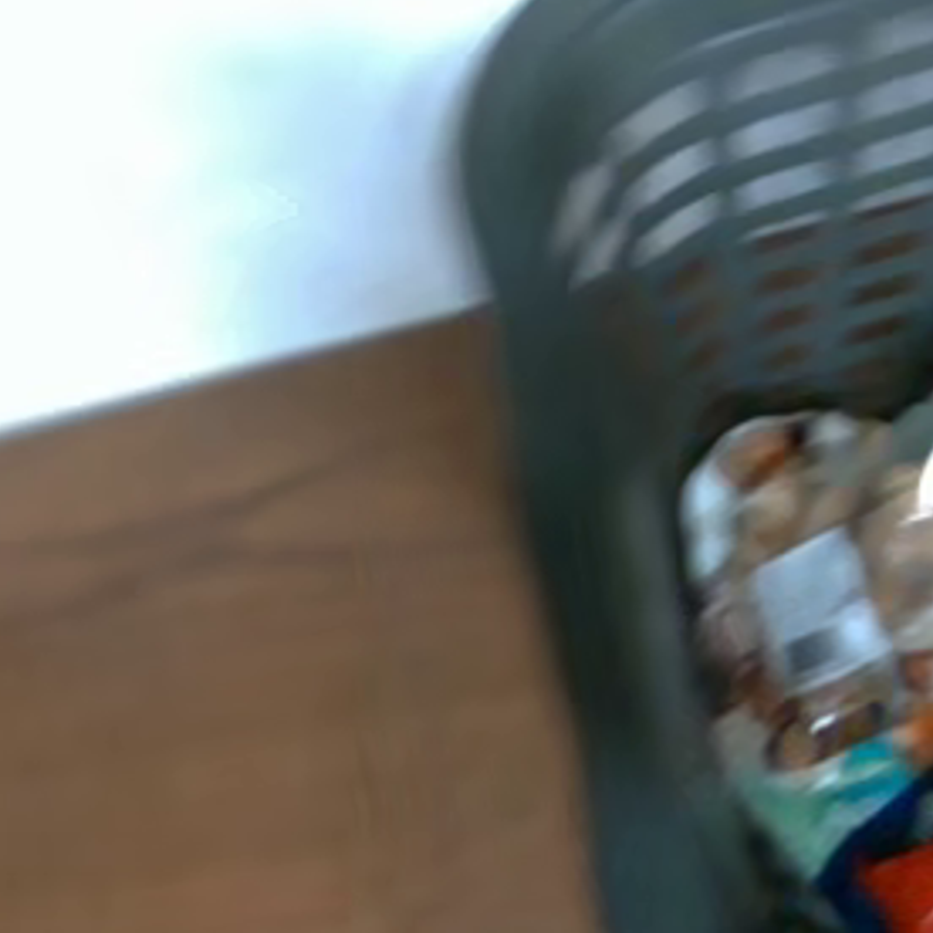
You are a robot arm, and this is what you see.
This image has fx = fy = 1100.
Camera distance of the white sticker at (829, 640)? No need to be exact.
roughly 37 cm
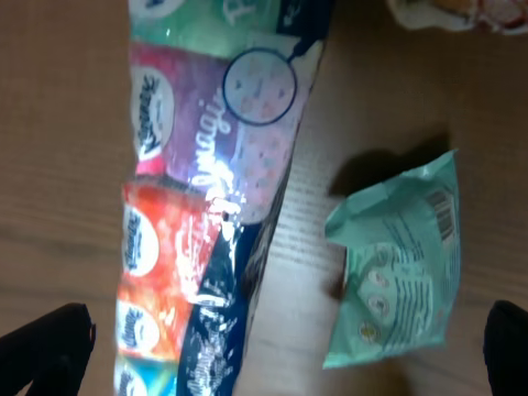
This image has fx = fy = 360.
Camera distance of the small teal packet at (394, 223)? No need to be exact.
roughly 17 cm
